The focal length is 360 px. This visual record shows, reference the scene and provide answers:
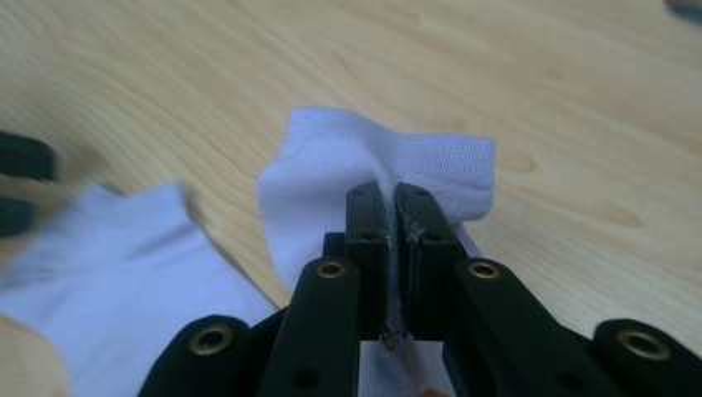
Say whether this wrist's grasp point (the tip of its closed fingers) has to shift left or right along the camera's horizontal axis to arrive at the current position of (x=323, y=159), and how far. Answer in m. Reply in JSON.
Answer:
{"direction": "left", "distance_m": 0.017}

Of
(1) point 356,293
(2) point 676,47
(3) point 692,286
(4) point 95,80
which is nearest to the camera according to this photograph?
(1) point 356,293

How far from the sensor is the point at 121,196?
0.201m

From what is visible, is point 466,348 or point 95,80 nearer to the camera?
point 466,348

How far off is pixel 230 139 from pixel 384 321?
16.4cm

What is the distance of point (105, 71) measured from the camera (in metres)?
0.254

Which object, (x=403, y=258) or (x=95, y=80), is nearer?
(x=403, y=258)

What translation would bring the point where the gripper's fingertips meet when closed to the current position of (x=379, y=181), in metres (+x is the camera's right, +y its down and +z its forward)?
(0.001, -0.012, 0.003)

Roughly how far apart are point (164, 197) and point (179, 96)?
0.085 m

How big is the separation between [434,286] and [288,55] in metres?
0.207

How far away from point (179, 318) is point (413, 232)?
12.9 cm

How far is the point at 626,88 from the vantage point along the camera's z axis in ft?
0.645

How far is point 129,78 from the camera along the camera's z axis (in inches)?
9.74

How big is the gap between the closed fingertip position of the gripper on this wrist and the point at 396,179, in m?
0.023

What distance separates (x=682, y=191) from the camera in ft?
0.546

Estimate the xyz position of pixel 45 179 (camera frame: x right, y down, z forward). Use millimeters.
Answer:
(-163, -10, 191)

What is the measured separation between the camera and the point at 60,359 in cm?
16.2

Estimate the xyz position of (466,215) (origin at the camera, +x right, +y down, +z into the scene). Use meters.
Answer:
(0.041, 0.006, 0.128)

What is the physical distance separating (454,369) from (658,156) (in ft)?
0.579

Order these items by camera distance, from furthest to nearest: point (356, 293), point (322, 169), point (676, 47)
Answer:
point (676, 47), point (322, 169), point (356, 293)

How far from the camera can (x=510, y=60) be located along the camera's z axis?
0.709 feet

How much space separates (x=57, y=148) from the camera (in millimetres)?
225

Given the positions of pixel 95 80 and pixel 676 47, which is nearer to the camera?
pixel 676 47

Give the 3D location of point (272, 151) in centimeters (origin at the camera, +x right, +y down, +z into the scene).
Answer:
(-4.4, -2.6, 20.4)

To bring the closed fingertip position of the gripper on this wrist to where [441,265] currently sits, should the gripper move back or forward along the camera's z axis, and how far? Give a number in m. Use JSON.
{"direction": "back", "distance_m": 0.036}

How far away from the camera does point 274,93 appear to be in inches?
8.86

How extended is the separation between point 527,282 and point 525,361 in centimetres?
11.9
